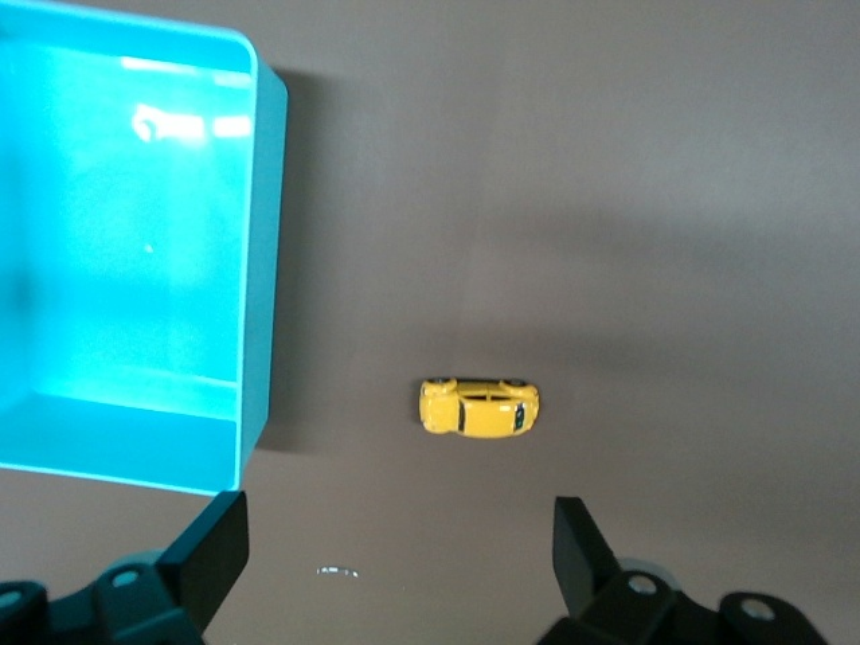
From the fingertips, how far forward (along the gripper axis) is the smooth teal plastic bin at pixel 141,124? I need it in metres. 0.27 metres
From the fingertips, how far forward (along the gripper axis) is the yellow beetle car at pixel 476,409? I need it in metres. 0.28 metres
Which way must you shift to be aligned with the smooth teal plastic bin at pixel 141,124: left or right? left
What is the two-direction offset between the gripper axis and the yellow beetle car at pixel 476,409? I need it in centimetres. right 5 centimetres, down 3 centimetres
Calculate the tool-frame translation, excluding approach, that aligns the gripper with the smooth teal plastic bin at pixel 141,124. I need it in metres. left 0.22 metres, up 0.20 metres
